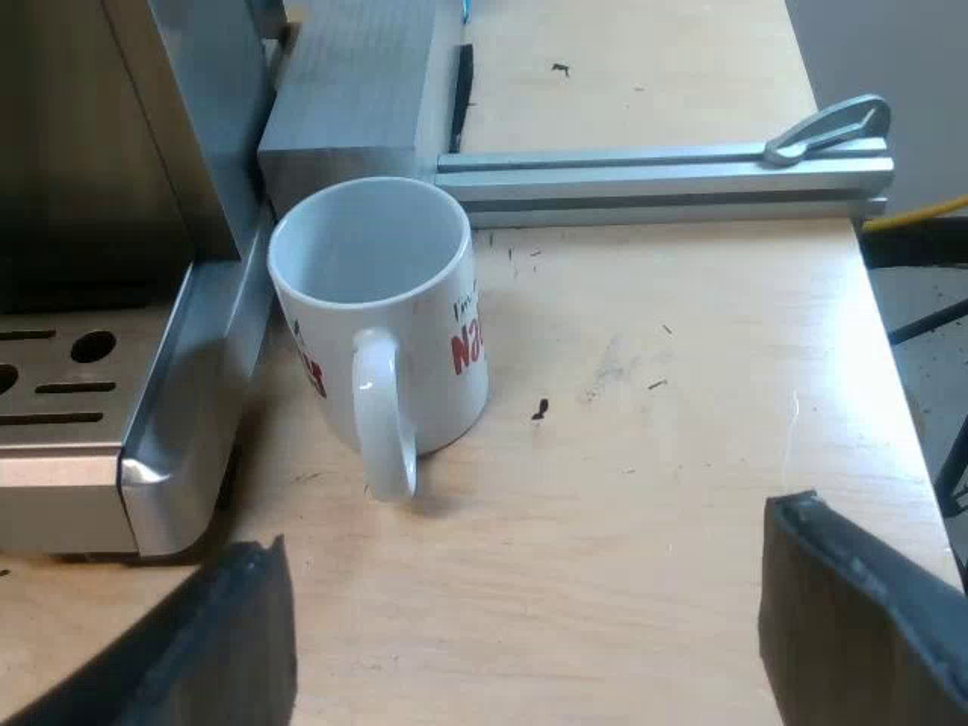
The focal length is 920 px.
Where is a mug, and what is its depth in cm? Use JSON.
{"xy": [433, 356], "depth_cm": 37.2}
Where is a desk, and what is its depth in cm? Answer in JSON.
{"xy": [667, 452], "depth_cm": 40.5}
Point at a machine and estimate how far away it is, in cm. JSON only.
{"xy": [165, 439], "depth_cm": 36.2}
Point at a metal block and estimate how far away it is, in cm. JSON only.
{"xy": [348, 91], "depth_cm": 47.0}
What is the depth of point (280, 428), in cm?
43.0
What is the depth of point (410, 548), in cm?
38.2
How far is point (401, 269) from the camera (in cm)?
42.2
